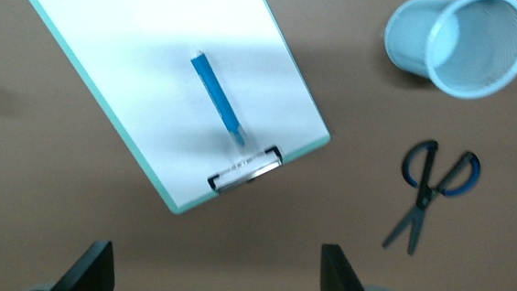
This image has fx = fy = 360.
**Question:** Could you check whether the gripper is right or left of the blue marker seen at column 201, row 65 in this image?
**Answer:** right

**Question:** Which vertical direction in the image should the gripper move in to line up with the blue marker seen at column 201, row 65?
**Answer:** up

